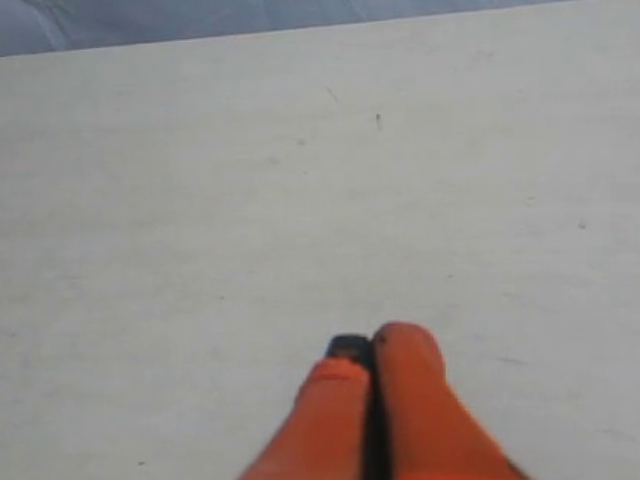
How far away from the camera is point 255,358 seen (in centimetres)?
31.5

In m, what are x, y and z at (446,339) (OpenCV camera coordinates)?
(0.050, 0.040, 0.296)

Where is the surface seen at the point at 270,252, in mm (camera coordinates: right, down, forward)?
(-24, 6, 364)

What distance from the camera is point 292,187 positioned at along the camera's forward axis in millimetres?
399

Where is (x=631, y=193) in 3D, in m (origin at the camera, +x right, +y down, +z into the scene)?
(0.145, -0.022, 0.337)

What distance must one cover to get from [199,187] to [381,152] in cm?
10.3

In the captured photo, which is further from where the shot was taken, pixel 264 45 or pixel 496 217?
pixel 264 45

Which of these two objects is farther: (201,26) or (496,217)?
(201,26)

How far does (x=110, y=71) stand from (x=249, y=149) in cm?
16.8

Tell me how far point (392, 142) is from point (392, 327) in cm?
14.0

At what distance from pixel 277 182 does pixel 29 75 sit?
26.2 centimetres

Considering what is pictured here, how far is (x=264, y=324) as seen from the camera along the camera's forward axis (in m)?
0.33

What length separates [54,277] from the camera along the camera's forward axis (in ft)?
1.25

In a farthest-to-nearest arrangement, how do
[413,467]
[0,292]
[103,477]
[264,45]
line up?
[264,45] > [0,292] > [103,477] > [413,467]

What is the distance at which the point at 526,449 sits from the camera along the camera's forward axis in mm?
251

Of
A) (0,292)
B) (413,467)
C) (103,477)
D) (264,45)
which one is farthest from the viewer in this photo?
(264,45)

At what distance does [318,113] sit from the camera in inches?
17.64

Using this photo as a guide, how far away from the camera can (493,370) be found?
0.28 m

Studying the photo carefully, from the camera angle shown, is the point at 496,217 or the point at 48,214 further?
the point at 48,214

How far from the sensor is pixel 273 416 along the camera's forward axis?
0.948 ft

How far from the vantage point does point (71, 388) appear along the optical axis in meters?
0.33

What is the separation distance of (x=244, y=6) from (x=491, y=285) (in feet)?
1.27

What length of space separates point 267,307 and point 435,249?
81 mm
